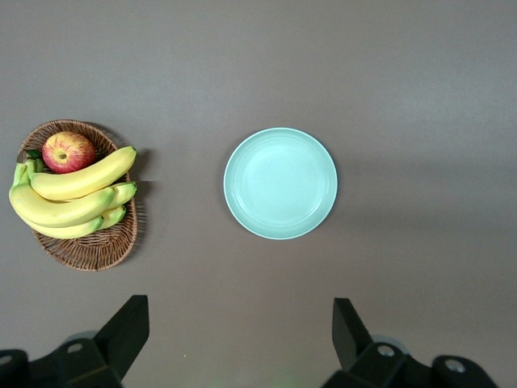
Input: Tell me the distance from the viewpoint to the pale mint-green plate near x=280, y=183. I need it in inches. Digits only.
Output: 22.4
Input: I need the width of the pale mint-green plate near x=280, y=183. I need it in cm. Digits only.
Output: 20.2
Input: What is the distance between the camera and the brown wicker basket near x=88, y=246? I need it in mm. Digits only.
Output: 600
